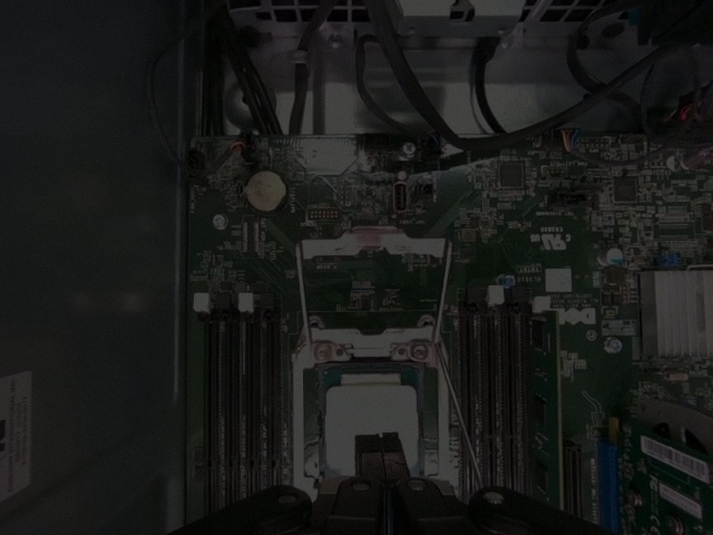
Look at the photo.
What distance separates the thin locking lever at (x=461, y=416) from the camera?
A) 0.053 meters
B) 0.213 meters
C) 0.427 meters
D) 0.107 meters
B
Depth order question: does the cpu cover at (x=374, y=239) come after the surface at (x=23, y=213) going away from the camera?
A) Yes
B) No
A
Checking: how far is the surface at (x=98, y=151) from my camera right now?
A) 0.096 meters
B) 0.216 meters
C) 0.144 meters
C
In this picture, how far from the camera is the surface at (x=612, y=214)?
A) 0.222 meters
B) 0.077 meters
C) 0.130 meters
A
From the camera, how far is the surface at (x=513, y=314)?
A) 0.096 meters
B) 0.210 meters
B
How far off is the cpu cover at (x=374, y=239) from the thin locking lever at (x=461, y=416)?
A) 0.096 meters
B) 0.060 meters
A
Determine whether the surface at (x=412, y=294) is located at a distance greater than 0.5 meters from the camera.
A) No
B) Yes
A
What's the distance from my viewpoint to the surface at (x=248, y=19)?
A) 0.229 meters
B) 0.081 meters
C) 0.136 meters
A
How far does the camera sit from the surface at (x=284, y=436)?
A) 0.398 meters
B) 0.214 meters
B
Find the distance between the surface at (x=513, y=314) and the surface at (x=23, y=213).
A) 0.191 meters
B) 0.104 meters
A
